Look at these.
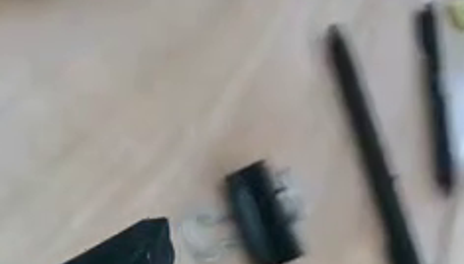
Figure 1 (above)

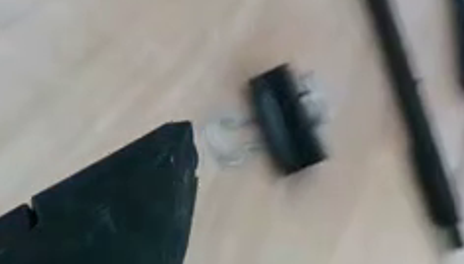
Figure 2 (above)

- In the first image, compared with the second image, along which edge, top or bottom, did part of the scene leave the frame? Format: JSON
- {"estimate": "bottom"}
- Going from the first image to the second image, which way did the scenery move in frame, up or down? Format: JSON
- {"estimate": "up"}
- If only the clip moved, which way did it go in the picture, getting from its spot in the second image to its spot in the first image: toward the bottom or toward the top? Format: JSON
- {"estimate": "toward the bottom"}
